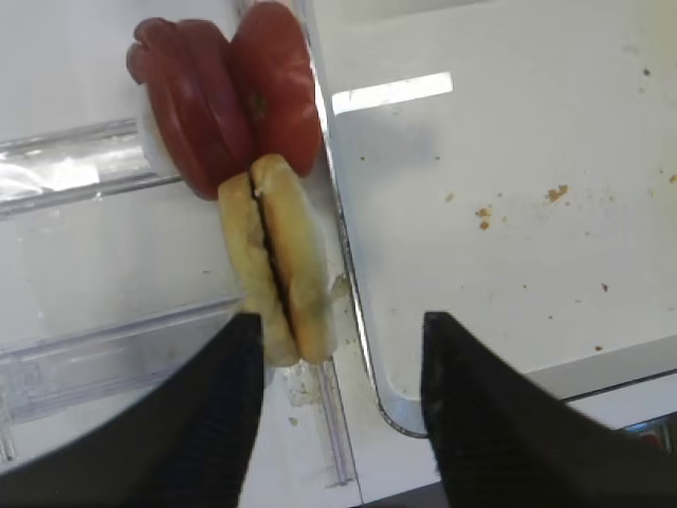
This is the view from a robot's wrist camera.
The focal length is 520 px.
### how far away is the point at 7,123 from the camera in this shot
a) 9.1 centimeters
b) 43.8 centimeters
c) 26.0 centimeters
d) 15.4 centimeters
c) 26.0 centimeters

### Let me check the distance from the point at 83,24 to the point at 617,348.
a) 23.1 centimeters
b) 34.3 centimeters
b) 34.3 centimeters

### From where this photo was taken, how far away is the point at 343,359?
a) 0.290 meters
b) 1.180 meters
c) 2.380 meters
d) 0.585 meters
a) 0.290 meters

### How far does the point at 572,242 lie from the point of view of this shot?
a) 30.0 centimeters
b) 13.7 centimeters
a) 30.0 centimeters

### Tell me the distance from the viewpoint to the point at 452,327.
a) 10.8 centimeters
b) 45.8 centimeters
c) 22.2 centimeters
a) 10.8 centimeters

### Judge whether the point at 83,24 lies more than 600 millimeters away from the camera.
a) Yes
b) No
b) No

